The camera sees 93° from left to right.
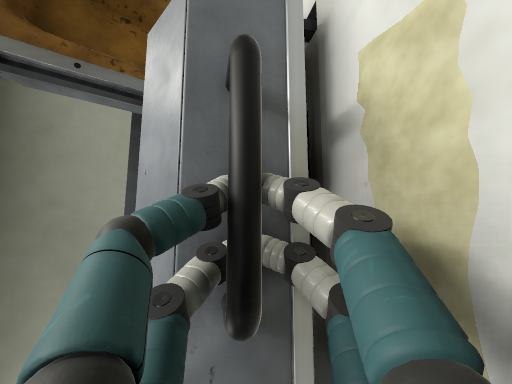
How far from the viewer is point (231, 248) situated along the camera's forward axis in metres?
0.105

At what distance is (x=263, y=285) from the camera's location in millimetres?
150

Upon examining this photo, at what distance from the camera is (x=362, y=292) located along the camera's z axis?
5.5 cm

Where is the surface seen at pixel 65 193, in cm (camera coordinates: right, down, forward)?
(-158.3, 1.2, 202.3)

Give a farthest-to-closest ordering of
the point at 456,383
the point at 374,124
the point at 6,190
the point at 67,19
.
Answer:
the point at 6,190
the point at 67,19
the point at 374,124
the point at 456,383

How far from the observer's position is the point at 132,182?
682mm

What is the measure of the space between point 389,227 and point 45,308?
262.1 cm

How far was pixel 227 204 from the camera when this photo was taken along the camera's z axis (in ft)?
0.371

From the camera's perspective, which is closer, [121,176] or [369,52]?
[369,52]

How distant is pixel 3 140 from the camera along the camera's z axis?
1.978 meters

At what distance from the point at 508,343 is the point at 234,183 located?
0.105 m

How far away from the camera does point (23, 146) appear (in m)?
2.003

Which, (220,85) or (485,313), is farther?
(220,85)

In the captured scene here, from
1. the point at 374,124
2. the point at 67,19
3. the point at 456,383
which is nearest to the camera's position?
the point at 456,383

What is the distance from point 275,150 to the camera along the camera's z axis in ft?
0.536

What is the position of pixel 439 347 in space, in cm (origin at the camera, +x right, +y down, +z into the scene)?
(3.0, 2.6, 4.0)

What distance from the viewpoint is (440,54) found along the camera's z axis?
98 millimetres

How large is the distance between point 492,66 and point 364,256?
0.078 metres

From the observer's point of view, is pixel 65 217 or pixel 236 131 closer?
pixel 236 131

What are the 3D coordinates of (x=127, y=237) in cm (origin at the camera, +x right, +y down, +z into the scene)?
(-3.8, 1.3, 7.1)

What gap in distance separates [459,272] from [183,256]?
5.08 inches

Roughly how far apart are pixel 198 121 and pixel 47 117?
2.652 meters

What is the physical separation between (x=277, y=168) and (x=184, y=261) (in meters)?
0.082
